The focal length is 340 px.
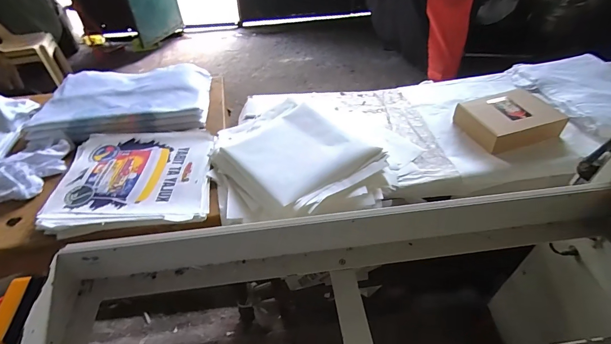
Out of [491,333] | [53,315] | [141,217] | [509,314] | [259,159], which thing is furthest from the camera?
[491,333]

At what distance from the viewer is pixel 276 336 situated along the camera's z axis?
1291mm

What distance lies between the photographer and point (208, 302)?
1.472 m

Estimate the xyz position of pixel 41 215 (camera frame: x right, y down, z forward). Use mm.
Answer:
(-657, 107, 844)

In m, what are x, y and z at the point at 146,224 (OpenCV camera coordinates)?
(-0.390, 0.127, 0.833)

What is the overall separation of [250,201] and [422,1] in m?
2.174

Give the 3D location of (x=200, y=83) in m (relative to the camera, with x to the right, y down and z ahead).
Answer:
(-0.402, -0.342, 1.307)

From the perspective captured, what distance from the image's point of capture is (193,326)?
4.590 feet

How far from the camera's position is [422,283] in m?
1.441

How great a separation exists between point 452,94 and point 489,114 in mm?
318

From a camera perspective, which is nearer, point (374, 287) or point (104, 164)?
point (104, 164)

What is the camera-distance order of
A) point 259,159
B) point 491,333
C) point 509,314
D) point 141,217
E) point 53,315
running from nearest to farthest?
point 53,315 < point 141,217 < point 259,159 < point 509,314 < point 491,333

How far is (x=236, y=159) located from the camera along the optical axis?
3.149 ft

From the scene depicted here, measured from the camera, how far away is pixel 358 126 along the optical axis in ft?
3.864

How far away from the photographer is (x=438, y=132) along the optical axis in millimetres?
1175

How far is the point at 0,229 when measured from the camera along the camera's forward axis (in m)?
0.861

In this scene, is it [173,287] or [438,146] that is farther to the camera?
[438,146]

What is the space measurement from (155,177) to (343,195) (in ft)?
1.719

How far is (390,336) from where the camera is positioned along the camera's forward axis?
1.403 m

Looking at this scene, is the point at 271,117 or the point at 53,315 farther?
the point at 271,117

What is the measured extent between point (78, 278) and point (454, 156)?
1.029 m

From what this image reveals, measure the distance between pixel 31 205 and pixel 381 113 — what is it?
1.119 m

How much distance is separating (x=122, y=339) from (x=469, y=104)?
1607 millimetres
